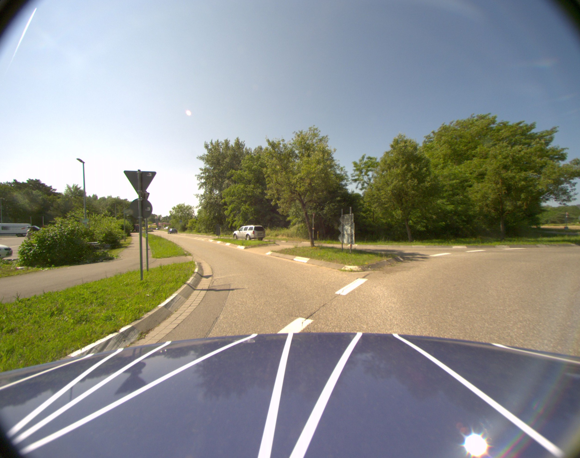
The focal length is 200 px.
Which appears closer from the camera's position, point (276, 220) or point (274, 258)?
point (274, 258)

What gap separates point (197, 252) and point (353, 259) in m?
11.0

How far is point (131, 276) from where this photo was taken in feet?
23.6

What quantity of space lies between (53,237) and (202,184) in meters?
34.4

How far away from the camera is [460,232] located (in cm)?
2093

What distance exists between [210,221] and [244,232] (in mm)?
24288

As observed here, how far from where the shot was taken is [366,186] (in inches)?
919

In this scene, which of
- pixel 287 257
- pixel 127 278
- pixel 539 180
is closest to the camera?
pixel 127 278

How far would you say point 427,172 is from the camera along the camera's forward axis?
1679cm

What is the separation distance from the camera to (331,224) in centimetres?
2471

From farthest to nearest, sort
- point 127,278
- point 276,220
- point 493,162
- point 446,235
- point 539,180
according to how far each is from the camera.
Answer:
point 276,220 → point 446,235 → point 493,162 → point 539,180 → point 127,278

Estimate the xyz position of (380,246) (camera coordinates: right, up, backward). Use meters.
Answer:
(6.80, -1.17, -15.51)

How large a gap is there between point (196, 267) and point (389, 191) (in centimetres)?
1356

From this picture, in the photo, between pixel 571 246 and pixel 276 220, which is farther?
pixel 276 220

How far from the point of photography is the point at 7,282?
298 inches

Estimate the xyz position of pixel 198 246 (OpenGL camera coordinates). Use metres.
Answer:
(-8.56, -1.38, -18.75)

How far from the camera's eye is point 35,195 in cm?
6203

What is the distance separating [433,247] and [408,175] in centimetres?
673

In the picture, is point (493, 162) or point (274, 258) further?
point (493, 162)

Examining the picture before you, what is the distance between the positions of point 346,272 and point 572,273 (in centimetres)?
708

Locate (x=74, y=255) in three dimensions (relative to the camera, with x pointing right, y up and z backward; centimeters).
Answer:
(-1170, -132, -1098)

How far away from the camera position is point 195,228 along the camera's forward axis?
198 ft

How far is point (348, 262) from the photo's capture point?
809cm
